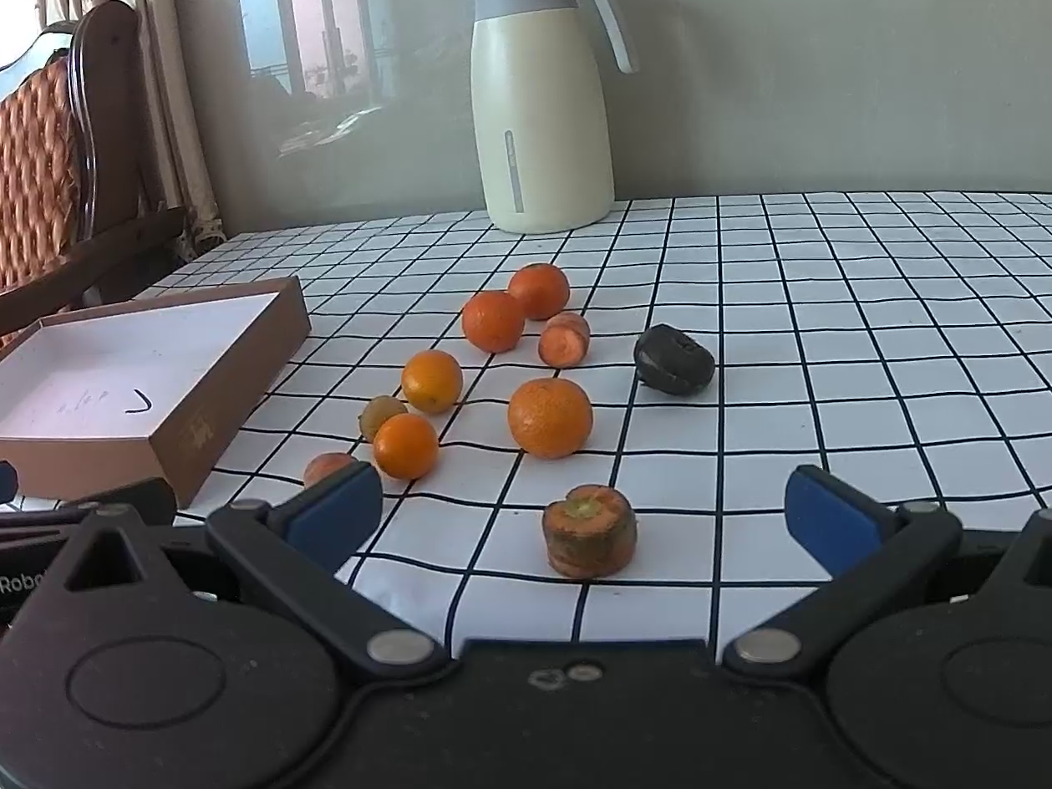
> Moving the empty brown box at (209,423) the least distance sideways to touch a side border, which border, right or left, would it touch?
Left.
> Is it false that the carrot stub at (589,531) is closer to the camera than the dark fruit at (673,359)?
No.
